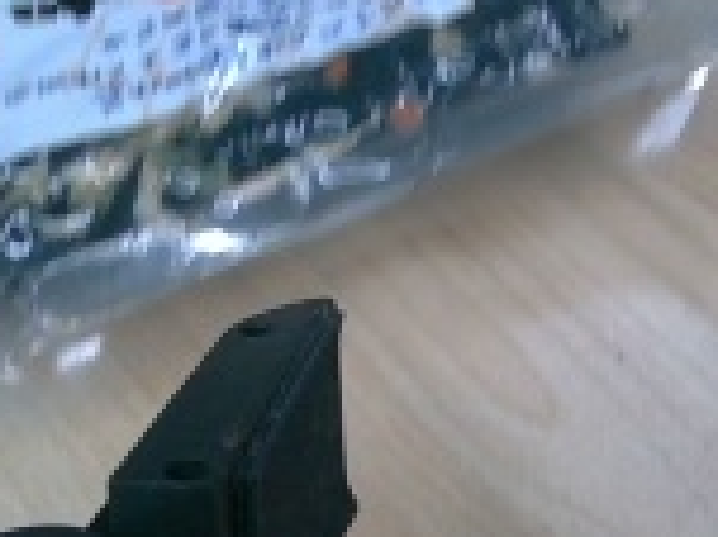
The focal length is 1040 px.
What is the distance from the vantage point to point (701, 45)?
0.640ft

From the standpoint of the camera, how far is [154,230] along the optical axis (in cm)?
18.2

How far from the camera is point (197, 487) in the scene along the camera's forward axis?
0.07 m

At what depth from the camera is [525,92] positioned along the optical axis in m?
0.18

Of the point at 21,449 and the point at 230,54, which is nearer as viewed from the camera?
the point at 21,449

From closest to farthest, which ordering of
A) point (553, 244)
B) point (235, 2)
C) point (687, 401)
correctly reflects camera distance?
point (687, 401), point (553, 244), point (235, 2)

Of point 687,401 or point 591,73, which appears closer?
point 687,401

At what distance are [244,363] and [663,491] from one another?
81mm

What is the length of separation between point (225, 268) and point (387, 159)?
1.32 inches

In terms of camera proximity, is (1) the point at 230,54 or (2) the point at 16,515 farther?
(1) the point at 230,54

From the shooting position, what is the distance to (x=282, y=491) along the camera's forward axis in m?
0.08

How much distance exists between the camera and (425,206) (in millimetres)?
184

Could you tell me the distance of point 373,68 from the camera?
0.19 m

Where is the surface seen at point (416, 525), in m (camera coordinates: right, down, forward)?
(0.009, 0.038, 0.150)

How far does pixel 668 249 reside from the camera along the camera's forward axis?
0.17 metres

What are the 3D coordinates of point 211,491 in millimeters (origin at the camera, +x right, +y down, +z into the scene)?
(-10, 15, 72)

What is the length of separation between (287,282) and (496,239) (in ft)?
0.12

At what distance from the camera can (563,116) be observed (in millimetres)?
189

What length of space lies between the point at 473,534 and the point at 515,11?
96 millimetres

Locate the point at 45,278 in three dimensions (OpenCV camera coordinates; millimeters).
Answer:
(-51, 2, 181)

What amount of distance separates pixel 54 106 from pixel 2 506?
69mm

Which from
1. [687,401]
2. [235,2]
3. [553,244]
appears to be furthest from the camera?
[235,2]

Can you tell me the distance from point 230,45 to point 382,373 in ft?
0.22
